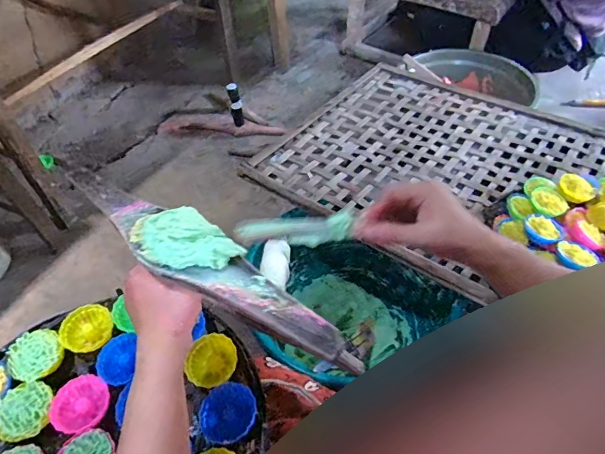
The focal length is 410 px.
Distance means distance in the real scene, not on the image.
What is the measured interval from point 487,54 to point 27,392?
152.5 centimetres

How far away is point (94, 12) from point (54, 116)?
1.316 feet

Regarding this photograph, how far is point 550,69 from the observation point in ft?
4.536

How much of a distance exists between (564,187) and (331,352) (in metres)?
0.676

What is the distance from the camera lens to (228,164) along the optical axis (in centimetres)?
126.0

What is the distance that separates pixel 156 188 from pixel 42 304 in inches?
17.22

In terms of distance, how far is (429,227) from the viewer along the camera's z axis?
38.6 centimetres

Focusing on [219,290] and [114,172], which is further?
[114,172]

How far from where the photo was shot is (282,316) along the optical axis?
296 mm

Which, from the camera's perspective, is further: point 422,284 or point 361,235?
point 422,284

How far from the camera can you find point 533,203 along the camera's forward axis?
2.421ft

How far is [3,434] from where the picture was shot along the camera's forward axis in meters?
0.439

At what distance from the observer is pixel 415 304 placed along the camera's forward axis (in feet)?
3.083

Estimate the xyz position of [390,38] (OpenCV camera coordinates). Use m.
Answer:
(0.350, -0.749, 1.636)

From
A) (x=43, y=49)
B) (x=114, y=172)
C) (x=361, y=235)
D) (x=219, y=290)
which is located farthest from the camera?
(x=43, y=49)

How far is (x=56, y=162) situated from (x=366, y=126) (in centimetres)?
104.3

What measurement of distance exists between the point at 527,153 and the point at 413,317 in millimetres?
450

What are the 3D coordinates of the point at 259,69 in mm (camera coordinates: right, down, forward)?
(-165, -608, 1589)

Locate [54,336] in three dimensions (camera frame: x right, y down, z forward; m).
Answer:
(-0.307, 0.136, 0.509)

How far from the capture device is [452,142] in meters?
0.978

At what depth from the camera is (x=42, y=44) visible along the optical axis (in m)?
1.406

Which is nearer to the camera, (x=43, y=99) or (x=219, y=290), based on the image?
(x=219, y=290)

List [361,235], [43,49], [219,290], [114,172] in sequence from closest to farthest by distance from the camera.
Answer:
1. [219,290]
2. [361,235]
3. [114,172]
4. [43,49]
